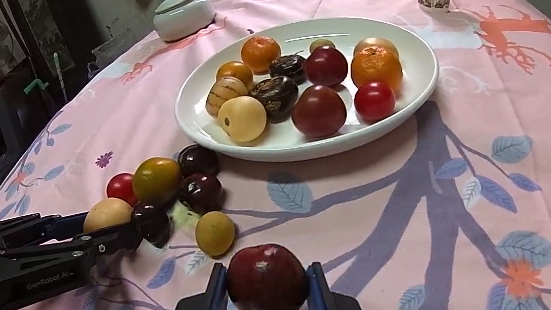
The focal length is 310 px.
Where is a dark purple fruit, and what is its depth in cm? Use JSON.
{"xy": [194, 158], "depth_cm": 23.1}
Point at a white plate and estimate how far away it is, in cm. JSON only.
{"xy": [354, 29], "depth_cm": 31.7}
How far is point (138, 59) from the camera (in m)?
0.561
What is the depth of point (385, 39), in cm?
25.6
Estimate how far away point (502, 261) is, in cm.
13.1
